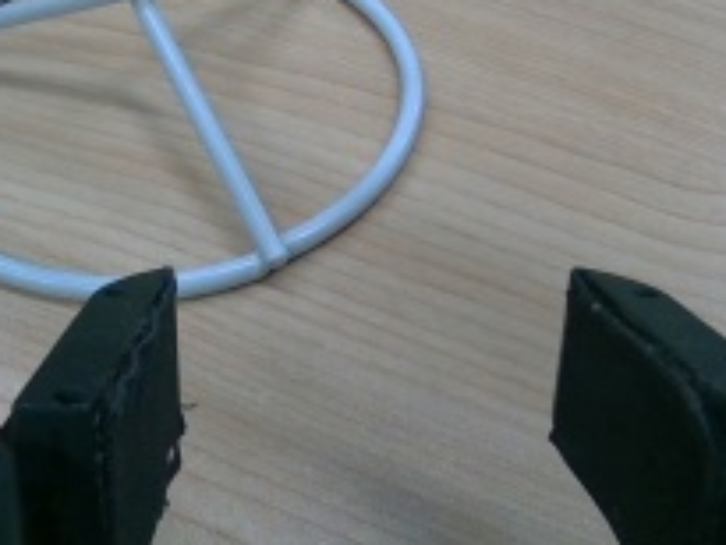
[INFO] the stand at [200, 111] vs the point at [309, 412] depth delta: 0.022 m
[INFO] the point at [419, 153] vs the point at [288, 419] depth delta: 0.045 m
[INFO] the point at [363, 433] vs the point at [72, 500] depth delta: 0.077 m
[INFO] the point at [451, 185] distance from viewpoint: 0.183 m
